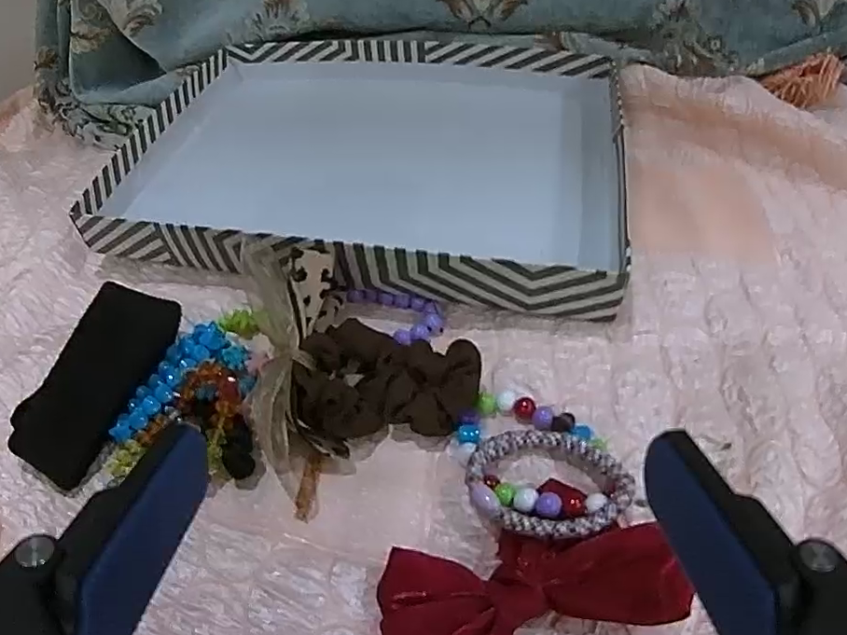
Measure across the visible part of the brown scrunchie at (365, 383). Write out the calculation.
Physical span ≈ 7.7 cm
Opposite edges: (293, 379), (479, 379)
Span in the image = 479 - 293 = 186 px
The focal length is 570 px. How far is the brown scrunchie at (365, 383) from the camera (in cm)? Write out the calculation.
Depth = focal length × physical span / span in the image = 570 × 7.7 / 186 = 23.6 cm
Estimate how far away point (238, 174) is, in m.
0.381
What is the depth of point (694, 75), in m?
0.387
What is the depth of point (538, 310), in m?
0.270
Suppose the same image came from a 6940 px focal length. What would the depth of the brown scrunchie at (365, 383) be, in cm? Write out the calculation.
Depth = focal length × physical span / span in the image = 6940 × 7.7 / 186 = 287.3 cm
